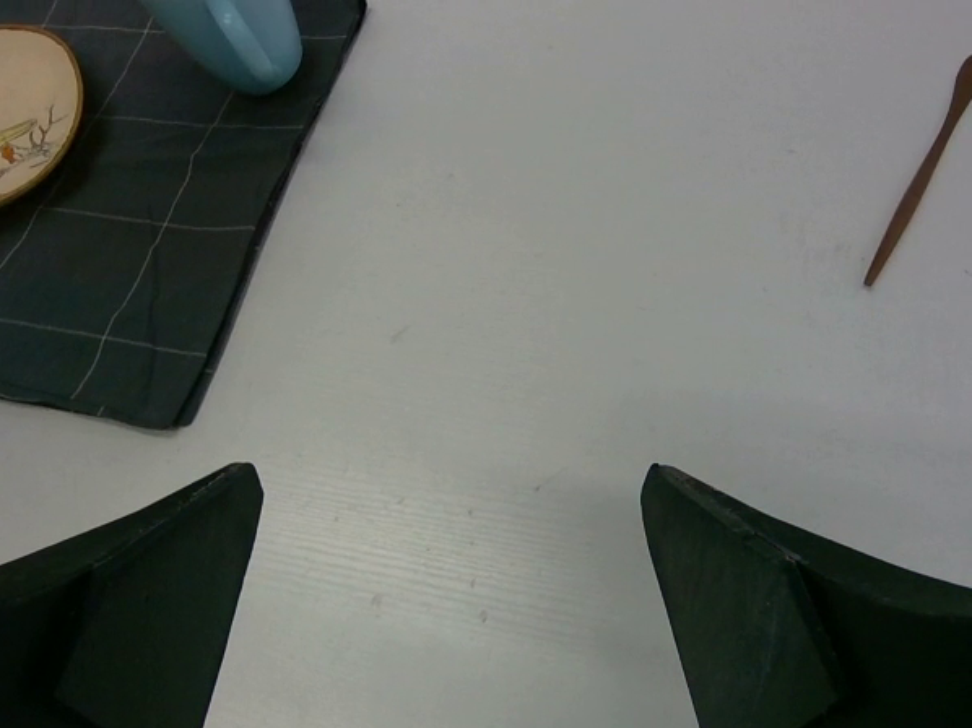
Right now, the light blue mug is 36.7 cm from the gripper tips.
The left/right displacement of the slim copper-coloured utensil handle relative to the tool tip is 23.8 cm right.
Only counting the approach direction, the slim copper-coloured utensil handle is forward of the fingertip plane by 20.1 cm.
